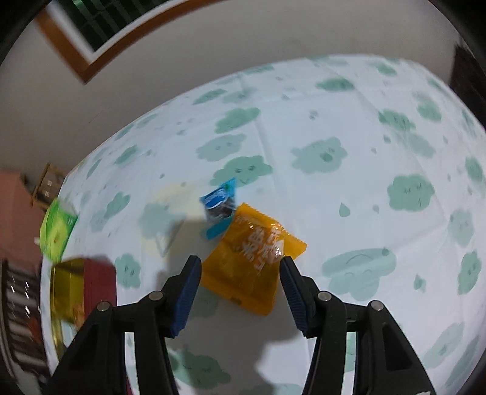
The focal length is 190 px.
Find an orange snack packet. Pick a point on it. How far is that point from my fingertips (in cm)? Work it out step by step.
Where the fingertips would meet: at (240, 261), depth ~ 12.9 cm
Orange snack packet: at (252, 258), depth ~ 13.3 cm
Forward = object depth - fingertip depth = 13.3 - 12.9 = 0.4 cm
Right of the fingertips ~ 0.8 cm
Down from the fingertips ~ -0.2 cm
Distance = sqrt(forward**2 + right**2 + down**2) = sqrt(0.4**2 + 0.8**2 + (-0.2)**2) = 0.9 cm
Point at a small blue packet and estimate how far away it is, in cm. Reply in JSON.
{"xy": [220, 206], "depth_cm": 16.8}
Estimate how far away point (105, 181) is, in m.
0.307
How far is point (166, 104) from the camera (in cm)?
36.0
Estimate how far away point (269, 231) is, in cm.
13.9
